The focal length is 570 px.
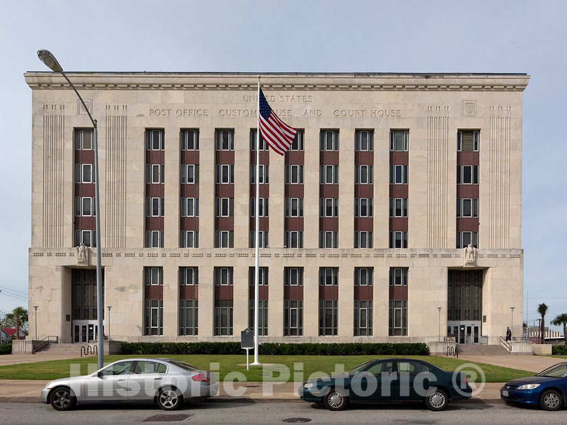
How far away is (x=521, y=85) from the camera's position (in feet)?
186

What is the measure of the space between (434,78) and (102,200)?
1362 inches

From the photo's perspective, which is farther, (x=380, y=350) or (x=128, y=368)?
(x=380, y=350)

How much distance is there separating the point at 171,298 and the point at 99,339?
3372 centimetres

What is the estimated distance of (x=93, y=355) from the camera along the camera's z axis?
4676cm

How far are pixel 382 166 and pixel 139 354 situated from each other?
28689mm

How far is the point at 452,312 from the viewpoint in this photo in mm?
57572

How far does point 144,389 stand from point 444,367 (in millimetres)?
20056

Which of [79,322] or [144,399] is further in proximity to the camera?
[79,322]

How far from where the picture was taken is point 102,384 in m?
17.2

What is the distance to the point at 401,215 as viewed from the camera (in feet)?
186

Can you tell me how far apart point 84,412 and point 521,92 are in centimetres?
5282

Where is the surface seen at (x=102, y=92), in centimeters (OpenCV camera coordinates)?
(-1772, -1181, 5621)

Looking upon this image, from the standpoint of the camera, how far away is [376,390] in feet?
56.1

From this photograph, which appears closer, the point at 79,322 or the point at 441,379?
the point at 441,379

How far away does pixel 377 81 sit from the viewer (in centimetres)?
5652

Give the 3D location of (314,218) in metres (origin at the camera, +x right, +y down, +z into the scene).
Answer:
(3.05, 0.58, 56.23)

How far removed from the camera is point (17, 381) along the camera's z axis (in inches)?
968

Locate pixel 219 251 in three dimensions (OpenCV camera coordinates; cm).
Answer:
(-617, 378, 5553)

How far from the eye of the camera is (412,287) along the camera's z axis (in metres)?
55.5

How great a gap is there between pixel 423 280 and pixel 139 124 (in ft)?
104
